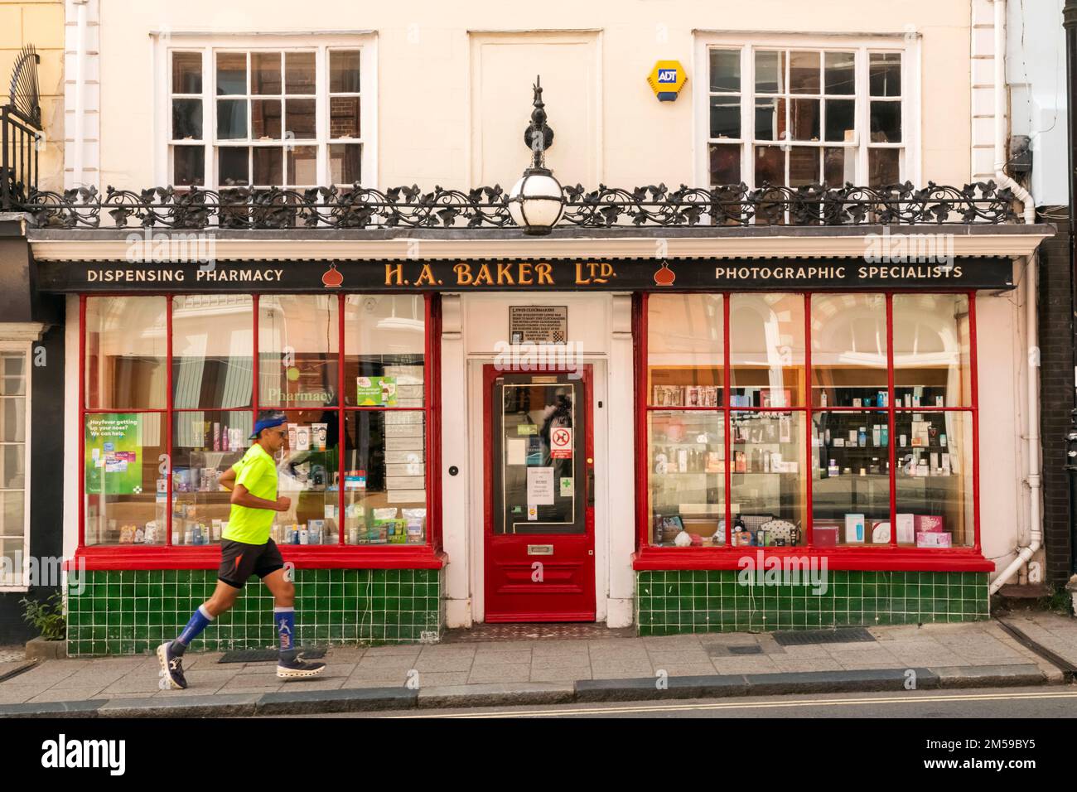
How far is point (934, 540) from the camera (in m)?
9.031
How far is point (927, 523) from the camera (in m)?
9.078
